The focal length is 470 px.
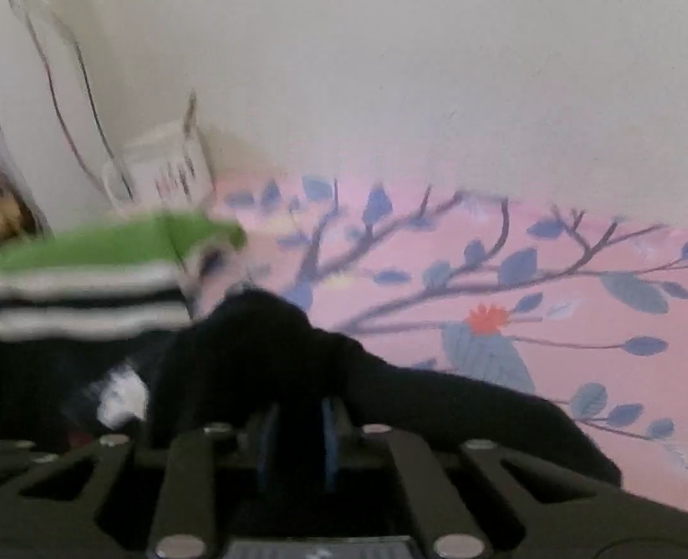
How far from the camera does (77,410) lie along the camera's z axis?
24.0 cm

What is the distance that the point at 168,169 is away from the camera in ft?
1.519

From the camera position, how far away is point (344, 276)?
13.63 inches

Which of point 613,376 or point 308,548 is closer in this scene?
point 308,548

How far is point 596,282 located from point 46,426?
0.347m

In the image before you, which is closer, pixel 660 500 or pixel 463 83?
pixel 660 500

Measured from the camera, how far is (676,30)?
0.207 m

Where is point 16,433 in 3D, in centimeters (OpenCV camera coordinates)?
(-18.9, 8.8, 21.9)

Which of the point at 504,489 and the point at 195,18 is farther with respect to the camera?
the point at 195,18

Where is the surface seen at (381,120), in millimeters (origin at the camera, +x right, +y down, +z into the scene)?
(32, -134, 389)

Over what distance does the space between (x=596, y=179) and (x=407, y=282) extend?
0.525ft

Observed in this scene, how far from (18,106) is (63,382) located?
50.8 cm

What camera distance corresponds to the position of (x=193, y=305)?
1.060ft

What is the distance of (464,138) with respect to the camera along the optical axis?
356 millimetres

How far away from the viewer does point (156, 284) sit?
1.056 feet

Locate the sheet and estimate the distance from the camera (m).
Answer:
(626,318), 0.244 m

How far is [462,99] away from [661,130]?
0.149 metres

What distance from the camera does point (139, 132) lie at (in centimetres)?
58.6
